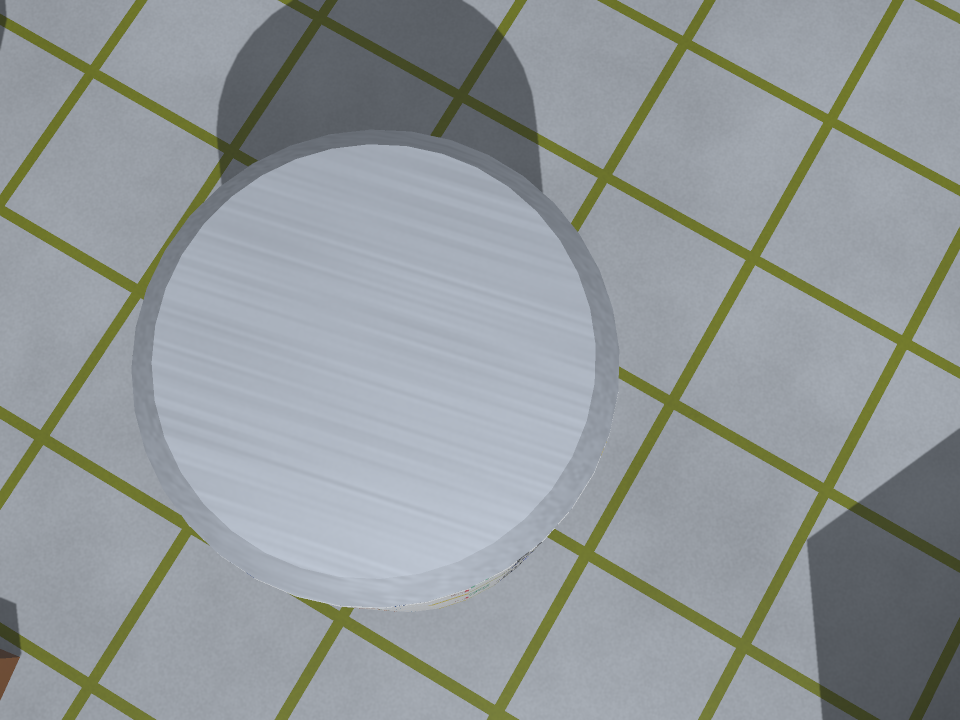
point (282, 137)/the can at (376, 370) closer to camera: the can at (376, 370)
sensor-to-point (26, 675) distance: 0.29m
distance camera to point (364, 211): 0.19m
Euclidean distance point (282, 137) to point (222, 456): 0.14m
